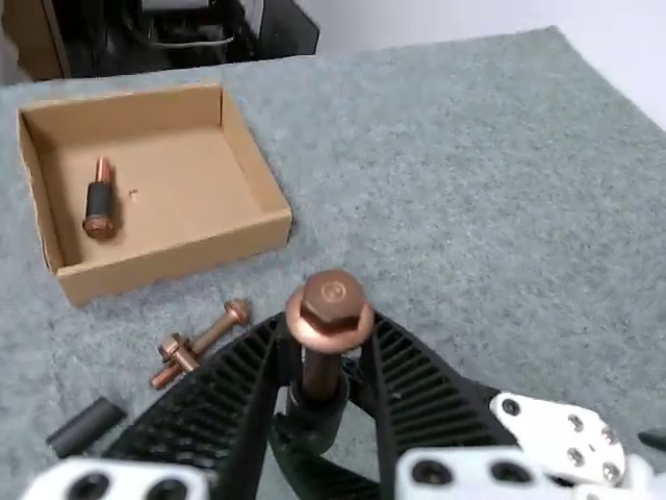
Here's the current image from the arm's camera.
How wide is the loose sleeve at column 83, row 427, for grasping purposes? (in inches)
0.7
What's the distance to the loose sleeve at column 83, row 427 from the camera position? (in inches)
10.7
